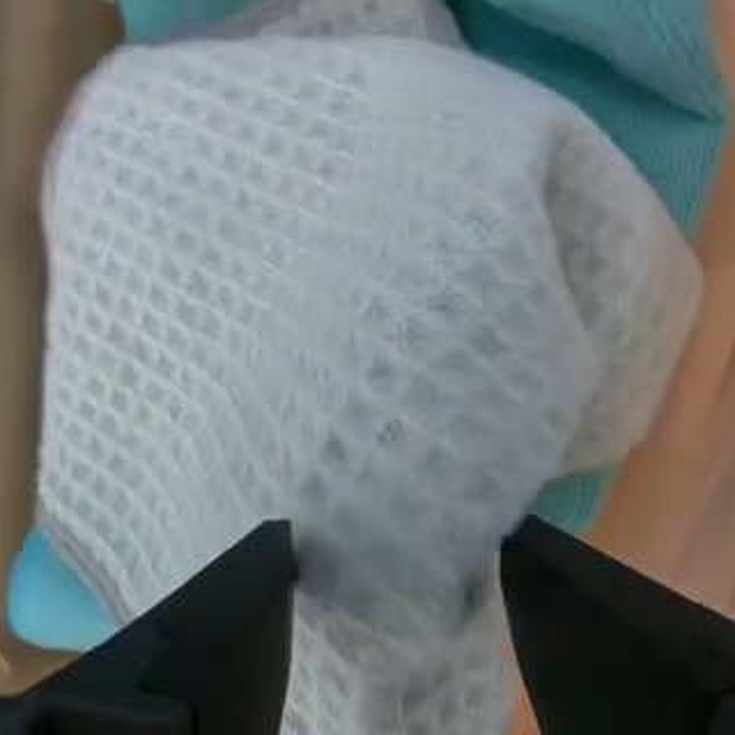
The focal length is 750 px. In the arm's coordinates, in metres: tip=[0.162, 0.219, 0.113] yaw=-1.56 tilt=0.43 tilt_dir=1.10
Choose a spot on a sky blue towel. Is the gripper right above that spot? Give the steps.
Sky blue towel: at (593, 83)
Where the gripper would land: (392, 551)
Error right in the image ≈ 0.021 m
Error up in the image ≈ 0.084 m
Image right, in the arm's axes = (cos(yaw), sin(yaw)) = (cos(-1.56), sin(-1.56)) = (0.011, -1.000)
Image up, in the arm's axes = (-sin(yaw), cos(yaw)) = (1.000, 0.011)
Move = error right × image right + error up × image up = 0.021 × (0.011, -1.000) + 0.084 × (1.000, 0.011) = (0.084, -0.020) m
Goal = tip + move = (0.162, 0.219) + (0.084, -0.020) = (0.246, 0.199) m
Length of the move = √(0.084² + (-0.020)²) = 0.086 m
Lined up (within 0.02 m)? 0.086 ≥ 0.02, so no
